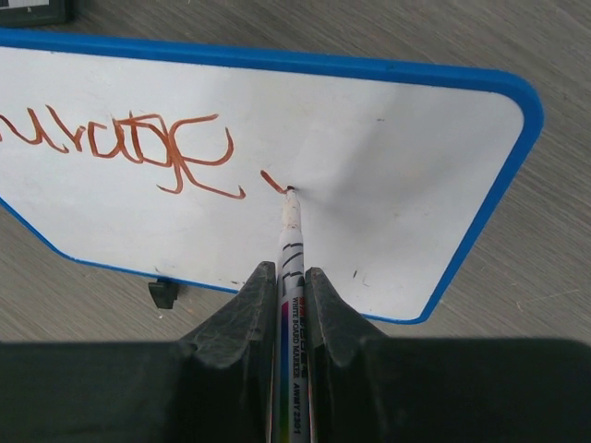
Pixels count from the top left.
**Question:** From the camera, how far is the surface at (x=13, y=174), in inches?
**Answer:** 9.4 in.

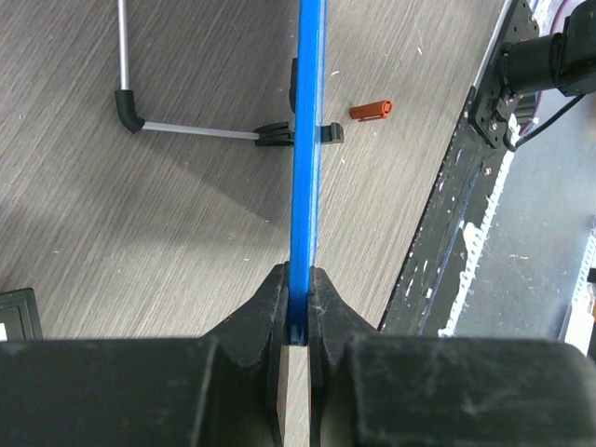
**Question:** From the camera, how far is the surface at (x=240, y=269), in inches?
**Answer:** 12.2 in.

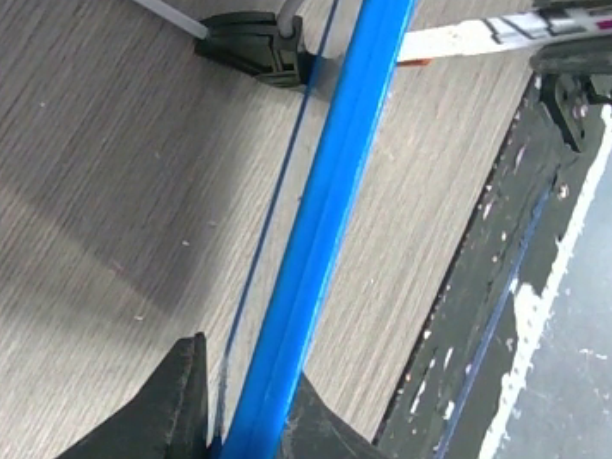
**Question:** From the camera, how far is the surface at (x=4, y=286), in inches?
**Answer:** 9.1 in.

